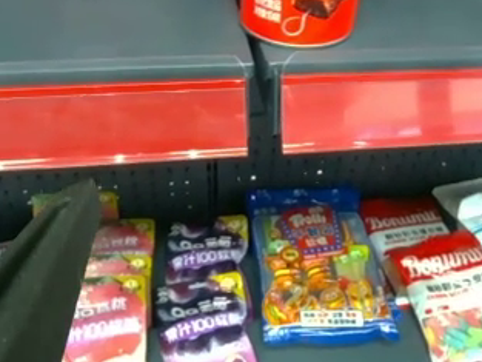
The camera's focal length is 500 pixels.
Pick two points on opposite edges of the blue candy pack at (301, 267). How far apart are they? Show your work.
Physical size ≈ 15.5 cm
Edge pixels: (260, 272), (375, 259)
Size in pixels = √((375 − 260)² + (272 − 259)²) = 116 px
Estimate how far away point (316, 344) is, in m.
0.60
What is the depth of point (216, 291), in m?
0.63
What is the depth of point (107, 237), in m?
0.67
